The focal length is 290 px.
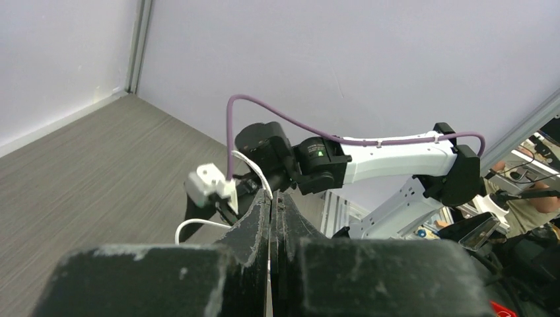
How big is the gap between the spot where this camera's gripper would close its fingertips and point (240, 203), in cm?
27.2

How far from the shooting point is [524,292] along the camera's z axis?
217.4 cm

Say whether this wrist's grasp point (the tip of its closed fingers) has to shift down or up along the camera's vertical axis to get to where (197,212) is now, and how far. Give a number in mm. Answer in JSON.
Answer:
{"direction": "down", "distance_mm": 64}

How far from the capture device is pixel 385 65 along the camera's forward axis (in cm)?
72.1

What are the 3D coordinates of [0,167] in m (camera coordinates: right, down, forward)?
(-0.549, 0.016, 0.556)

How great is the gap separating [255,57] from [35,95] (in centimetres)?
51.7

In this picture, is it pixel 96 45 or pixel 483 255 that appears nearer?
pixel 96 45

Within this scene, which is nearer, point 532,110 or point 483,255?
point 532,110

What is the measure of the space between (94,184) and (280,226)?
663 millimetres

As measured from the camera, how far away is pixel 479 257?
2.376 m

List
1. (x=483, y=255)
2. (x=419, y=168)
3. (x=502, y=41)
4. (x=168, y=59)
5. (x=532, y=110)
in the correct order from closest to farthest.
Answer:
(x=419, y=168) → (x=502, y=41) → (x=532, y=110) → (x=168, y=59) → (x=483, y=255)

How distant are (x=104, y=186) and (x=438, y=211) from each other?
693 millimetres

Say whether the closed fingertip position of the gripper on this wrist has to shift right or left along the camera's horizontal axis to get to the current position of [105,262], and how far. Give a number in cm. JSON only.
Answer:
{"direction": "left", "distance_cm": 1.7}

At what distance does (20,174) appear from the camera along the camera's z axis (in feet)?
1.845

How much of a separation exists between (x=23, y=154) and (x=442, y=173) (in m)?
0.817

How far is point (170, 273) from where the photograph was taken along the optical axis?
31mm

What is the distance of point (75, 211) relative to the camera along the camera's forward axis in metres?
0.558

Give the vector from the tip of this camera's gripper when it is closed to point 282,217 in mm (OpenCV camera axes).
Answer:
(4, 2, -48)

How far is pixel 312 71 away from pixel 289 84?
0.238ft

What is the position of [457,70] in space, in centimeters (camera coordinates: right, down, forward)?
(43.3, -21.6, 68.8)

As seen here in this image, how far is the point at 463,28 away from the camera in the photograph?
64.2 cm

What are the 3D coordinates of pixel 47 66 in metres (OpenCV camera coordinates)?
(-0.497, -0.198, 0.604)

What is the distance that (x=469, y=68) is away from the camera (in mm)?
680

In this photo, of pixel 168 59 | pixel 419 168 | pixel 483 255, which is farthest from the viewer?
pixel 483 255

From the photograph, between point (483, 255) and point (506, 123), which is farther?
point (483, 255)

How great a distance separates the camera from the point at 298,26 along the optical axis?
72.2 cm

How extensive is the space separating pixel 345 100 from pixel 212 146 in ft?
1.374
